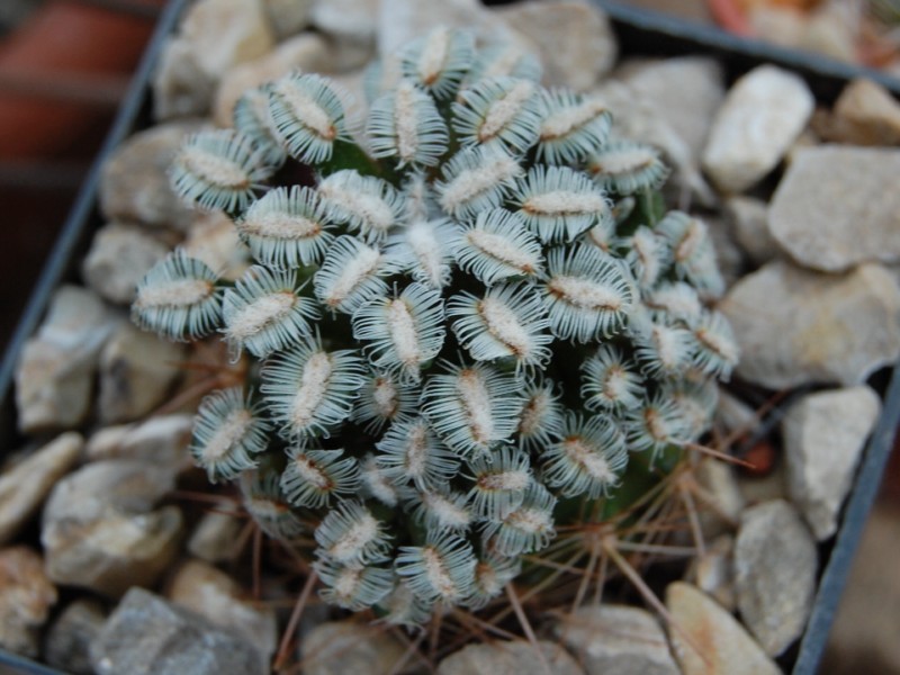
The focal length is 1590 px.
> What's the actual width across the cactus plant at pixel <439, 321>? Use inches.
1.6 inches wide.
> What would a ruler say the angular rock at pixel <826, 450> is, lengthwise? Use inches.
0.5 inches, roughly.
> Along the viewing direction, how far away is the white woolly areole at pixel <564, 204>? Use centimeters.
I'd estimate 11.2 centimeters.
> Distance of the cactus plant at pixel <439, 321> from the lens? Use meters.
Close to 0.109 meters.
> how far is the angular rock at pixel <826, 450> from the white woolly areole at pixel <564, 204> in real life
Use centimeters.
About 3.4 centimeters, straight-line.
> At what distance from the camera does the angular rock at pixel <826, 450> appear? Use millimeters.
Approximately 128 millimeters.
